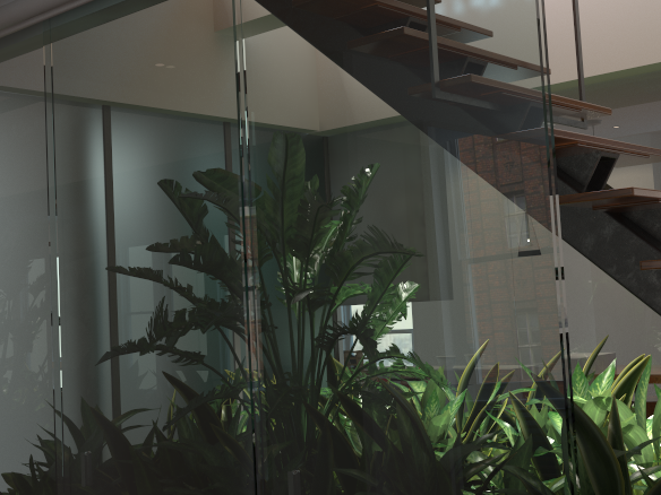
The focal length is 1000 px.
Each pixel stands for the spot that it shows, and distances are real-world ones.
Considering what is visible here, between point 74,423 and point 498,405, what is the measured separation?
1569mm

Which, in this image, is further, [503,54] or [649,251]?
[649,251]

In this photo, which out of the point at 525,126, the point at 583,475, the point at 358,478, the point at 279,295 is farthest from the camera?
the point at 583,475

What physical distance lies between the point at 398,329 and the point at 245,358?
1.72 feet

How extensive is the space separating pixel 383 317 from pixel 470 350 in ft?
0.83

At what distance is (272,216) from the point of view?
2609 millimetres

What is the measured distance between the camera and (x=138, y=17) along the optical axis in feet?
9.81

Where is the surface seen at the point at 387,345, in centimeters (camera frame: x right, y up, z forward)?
(13, -23, 235)

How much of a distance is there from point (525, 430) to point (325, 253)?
2.21 ft

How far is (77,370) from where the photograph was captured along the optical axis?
3173 mm

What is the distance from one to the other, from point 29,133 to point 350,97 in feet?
4.82

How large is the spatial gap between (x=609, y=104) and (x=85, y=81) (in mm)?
2544

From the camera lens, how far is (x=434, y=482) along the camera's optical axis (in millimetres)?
2262

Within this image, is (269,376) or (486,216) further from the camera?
(269,376)

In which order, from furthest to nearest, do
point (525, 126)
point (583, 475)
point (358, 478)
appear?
1. point (583, 475)
2. point (358, 478)
3. point (525, 126)

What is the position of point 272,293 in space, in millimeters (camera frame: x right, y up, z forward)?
(-150, -118, 2606)

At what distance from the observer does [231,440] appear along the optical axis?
8.87ft

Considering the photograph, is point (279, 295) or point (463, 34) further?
point (279, 295)

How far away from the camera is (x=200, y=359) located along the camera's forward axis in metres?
2.79

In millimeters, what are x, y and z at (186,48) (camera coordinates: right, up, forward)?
(-410, 568, 2845)

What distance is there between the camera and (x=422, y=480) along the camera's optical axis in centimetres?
228

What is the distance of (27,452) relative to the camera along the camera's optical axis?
3.42m

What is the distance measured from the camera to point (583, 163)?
2653 mm
